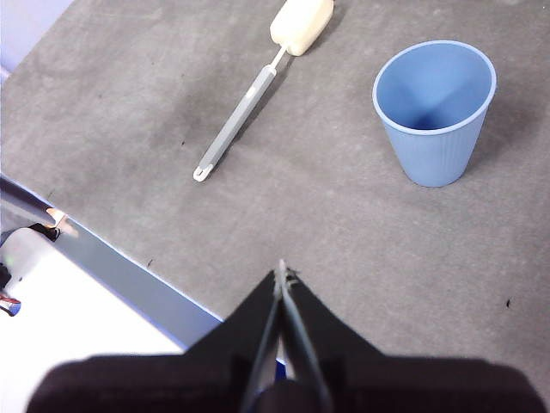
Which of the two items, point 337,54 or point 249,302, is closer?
point 249,302

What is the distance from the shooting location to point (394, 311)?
32.3 cm

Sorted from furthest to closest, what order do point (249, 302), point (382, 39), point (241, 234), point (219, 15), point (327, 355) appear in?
point (219, 15) > point (382, 39) > point (241, 234) > point (249, 302) > point (327, 355)

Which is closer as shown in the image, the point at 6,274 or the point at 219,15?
the point at 6,274

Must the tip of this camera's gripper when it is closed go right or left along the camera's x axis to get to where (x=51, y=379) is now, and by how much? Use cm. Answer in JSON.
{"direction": "left", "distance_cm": 3.2}

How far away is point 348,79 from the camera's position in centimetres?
44.2

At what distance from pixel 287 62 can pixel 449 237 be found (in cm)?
29.3

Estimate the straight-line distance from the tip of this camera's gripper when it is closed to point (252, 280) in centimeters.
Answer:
25.2

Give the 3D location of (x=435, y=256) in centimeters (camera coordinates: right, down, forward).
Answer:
(13.0, 4.4, 33.0)

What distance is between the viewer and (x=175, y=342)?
39.2 cm

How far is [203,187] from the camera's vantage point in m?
0.45

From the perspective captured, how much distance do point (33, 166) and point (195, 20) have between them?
325 mm

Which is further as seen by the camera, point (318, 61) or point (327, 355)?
point (318, 61)

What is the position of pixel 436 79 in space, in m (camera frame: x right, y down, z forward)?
(0.125, -0.102, 0.316)

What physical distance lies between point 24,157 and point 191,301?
401mm

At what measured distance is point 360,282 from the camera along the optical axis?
1.124 ft

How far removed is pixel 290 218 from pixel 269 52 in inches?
9.52

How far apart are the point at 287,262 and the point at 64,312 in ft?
0.92

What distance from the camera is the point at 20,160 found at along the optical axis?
23.44 inches

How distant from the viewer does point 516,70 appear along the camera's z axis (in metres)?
0.37

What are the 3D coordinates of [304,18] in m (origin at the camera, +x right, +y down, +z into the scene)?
(0.027, -0.219, 0.456)

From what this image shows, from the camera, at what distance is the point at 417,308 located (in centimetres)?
31.8

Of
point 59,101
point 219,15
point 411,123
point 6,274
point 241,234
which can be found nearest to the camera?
point 411,123

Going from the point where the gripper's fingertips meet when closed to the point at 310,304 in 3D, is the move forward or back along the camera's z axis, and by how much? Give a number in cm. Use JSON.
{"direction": "back", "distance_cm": 2.9}

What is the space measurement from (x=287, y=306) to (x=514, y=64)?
1.270 ft

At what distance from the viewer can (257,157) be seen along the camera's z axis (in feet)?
1.45

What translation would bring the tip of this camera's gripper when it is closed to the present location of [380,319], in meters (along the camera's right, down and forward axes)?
(0.082, 0.070, 0.191)
